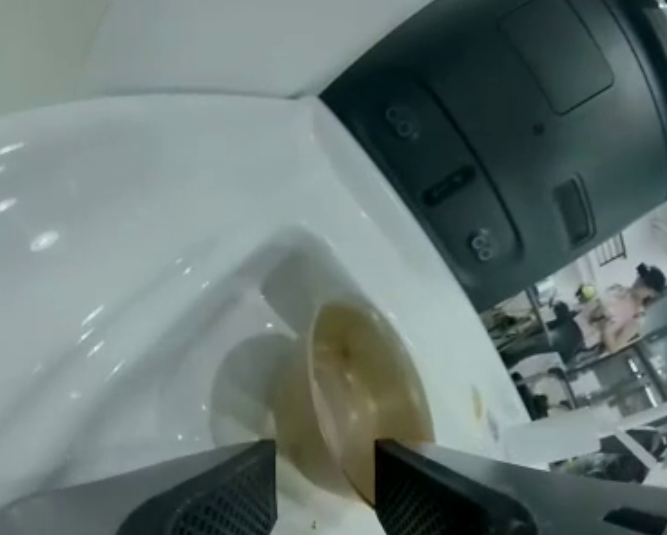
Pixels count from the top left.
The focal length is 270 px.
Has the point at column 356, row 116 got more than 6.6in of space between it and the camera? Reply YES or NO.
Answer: YES
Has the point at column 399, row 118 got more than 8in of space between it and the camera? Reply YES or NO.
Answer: YES
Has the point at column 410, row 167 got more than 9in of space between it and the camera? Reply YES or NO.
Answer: YES
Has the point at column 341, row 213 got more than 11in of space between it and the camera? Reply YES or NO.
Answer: NO
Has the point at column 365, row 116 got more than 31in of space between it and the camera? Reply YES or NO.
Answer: NO
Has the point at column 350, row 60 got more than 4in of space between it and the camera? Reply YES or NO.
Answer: YES
